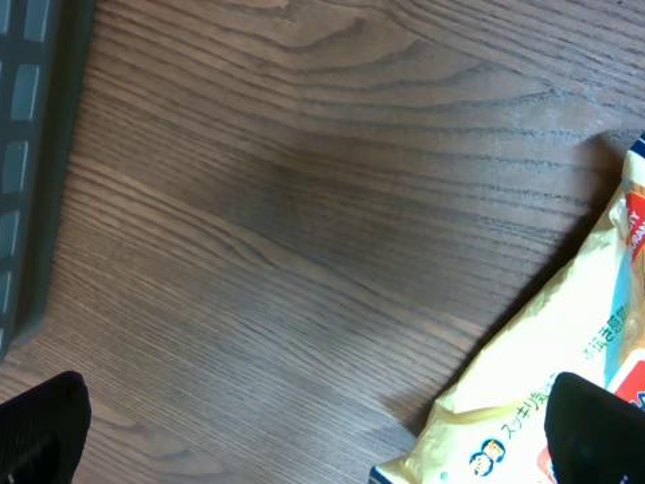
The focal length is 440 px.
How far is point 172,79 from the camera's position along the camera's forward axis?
23.5 centimetres

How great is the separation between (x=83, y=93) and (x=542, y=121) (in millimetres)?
245

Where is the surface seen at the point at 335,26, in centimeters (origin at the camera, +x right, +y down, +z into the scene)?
(0.6, -10.6, 21.3)

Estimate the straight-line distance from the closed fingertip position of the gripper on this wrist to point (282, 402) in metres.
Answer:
0.19

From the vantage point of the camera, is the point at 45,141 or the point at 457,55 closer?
the point at 457,55

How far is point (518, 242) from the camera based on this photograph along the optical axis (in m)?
0.22

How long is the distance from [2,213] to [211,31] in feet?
0.46

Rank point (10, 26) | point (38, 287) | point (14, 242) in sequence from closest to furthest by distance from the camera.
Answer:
point (10, 26) < point (14, 242) < point (38, 287)

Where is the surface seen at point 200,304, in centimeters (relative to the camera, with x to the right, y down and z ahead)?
(-7.4, 3.8, 26.4)

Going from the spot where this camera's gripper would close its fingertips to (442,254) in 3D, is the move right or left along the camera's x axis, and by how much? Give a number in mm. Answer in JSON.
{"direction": "right", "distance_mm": 66}

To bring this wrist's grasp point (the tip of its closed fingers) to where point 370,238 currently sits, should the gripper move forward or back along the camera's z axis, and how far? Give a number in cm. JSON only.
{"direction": "forward", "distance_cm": 13.9}

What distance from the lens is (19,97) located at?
0.631 feet

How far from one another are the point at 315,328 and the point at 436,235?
86 mm

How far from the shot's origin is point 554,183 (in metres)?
0.21

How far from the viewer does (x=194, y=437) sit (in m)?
0.29

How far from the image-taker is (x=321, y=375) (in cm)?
25.8

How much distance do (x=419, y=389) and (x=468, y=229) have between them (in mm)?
95

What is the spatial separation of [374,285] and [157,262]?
0.13 metres

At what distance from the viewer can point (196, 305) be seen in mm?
264

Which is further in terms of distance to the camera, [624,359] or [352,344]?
[352,344]

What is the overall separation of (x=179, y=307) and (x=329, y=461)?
0.13m

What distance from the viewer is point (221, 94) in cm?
23.2

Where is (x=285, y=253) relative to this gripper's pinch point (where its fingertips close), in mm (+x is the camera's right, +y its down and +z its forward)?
(-17, -28, 150)

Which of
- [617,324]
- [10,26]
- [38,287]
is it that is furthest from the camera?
[38,287]

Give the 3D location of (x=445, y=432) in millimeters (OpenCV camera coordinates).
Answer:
(63, 97, 223)

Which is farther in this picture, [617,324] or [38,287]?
[38,287]

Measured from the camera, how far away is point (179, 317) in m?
0.27
